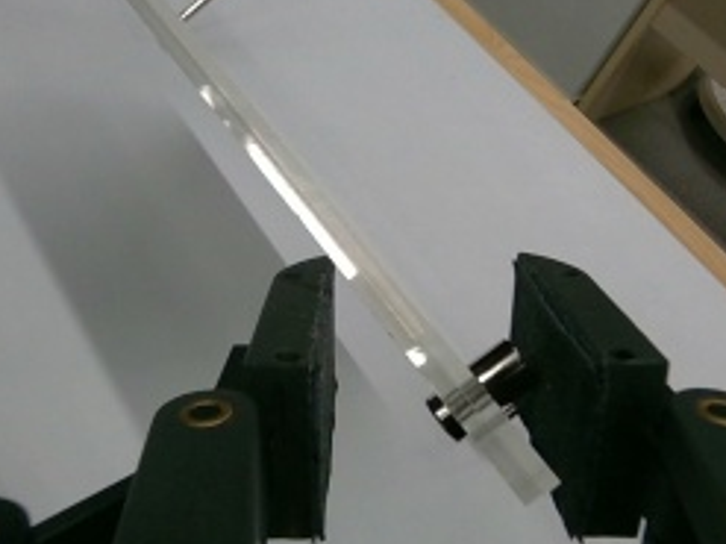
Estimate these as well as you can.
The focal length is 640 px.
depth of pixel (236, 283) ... 0.308 m
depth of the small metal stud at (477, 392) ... 0.094 m
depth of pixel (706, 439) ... 0.064 m
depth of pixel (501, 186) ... 0.415 m
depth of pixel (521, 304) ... 0.100 m
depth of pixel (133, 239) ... 0.305 m
